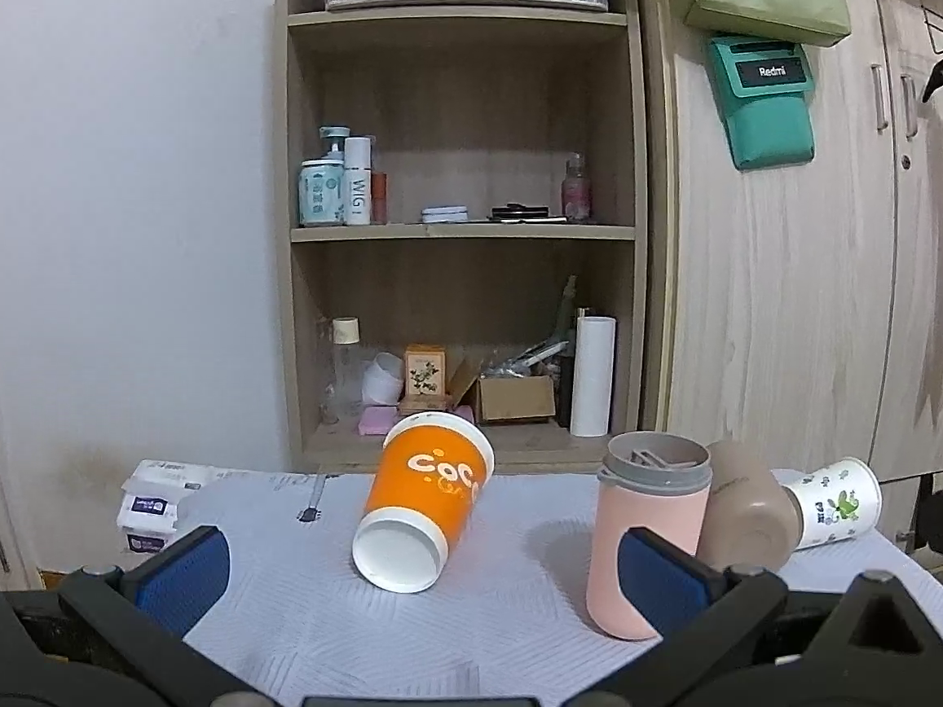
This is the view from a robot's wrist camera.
Scanning the image right to left, which of the pink tumbler or the orange paper cup at (x=438, y=458) would the arm reach last? Answer: The orange paper cup.
Right or left: which direction should I push the white printed paper cup at (x=837, y=499) to widen its gap from the photo's centre line? Answer: Right.
To make the orange paper cup at (x=438, y=458)'s bounding box enclose the pink tumbler as well, do you extend it on the left or right side? Answer: Right.
If a robot cleared objects in order of distance from the camera, farthest first, would the pink tumbler be cleared before the orange paper cup at (x=438, y=458)? Answer: No.
